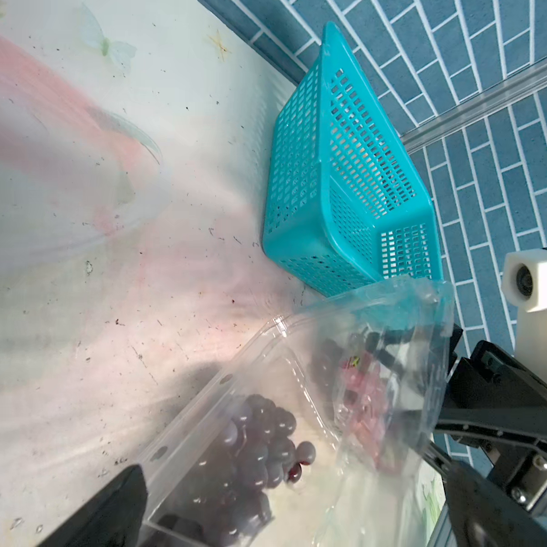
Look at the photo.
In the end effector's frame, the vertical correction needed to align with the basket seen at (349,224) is 0.048 meters down.
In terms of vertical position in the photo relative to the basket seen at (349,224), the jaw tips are further down.
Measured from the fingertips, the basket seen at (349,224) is 0.443 meters away.
